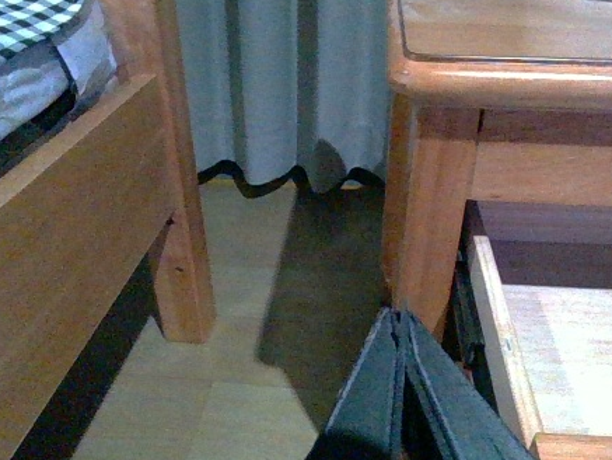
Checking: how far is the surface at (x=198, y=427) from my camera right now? approximately 70.3 cm
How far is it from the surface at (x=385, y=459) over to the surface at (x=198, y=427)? approximately 68.6 cm
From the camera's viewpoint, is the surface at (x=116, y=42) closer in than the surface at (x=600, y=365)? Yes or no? no
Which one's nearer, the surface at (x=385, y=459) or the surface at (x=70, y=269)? the surface at (x=385, y=459)
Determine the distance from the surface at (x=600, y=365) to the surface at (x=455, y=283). approximately 10.6 cm
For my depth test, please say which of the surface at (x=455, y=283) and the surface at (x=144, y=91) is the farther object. the surface at (x=144, y=91)
